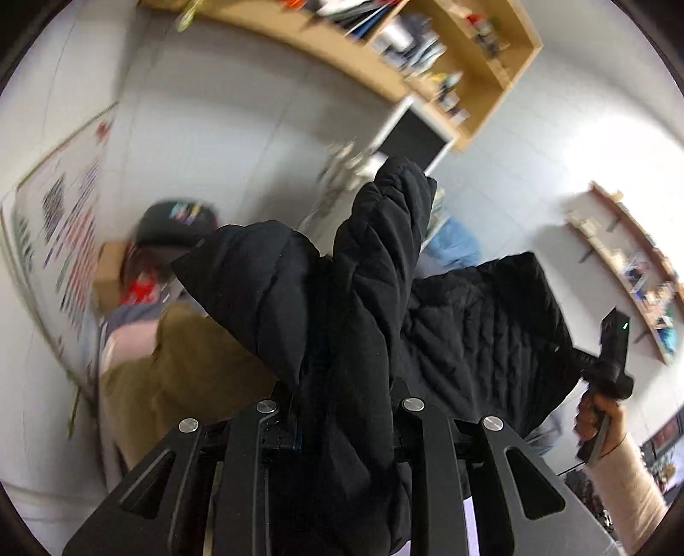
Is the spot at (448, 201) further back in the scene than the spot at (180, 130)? Yes
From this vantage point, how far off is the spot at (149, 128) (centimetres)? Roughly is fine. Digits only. 74
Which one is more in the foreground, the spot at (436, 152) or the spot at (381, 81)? spot at (381, 81)
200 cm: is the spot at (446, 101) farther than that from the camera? No
